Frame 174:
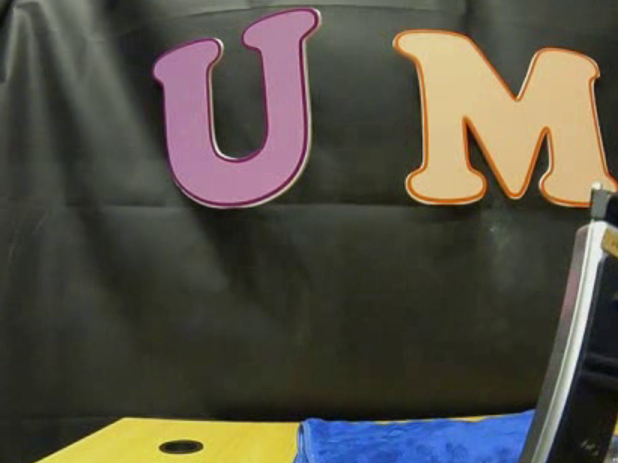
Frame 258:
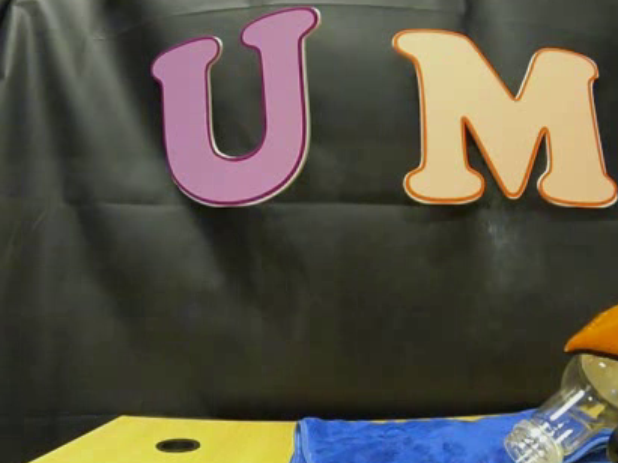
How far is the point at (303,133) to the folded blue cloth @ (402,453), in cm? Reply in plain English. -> The straight-line distance between the point at (303,133) and the folded blue cloth @ (402,453) is 43.0 cm.
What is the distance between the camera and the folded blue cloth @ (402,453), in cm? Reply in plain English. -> Looking through the camera, the folded blue cloth @ (402,453) is about 38.0 cm away.
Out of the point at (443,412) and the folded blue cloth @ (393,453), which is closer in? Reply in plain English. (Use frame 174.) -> Of the two, the point at (443,412) and the folded blue cloth @ (393,453), the one nearest the camera is the folded blue cloth @ (393,453).
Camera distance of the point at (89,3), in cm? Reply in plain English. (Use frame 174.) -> Seen from the camera, the point at (89,3) lies at a depth of 74.9 cm.
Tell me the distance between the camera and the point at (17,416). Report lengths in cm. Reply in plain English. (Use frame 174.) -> The point at (17,416) has a depth from the camera of 54.0 cm.
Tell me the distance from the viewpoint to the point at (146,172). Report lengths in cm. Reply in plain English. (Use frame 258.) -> The point at (146,172) lies at roughly 68.8 cm from the camera.
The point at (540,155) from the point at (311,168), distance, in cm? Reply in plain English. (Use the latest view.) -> The distance of the point at (540,155) from the point at (311,168) is about 32.8 cm.
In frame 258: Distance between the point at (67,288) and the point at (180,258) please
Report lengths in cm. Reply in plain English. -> The distance of the point at (67,288) from the point at (180,258) is about 17.6 cm.
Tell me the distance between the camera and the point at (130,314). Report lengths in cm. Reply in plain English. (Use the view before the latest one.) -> The distance from the camera to the point at (130,314) is 65.4 cm.
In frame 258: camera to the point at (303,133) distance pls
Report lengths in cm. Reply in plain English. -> Relative to the camera, the point at (303,133) sits at a depth of 59.0 cm.
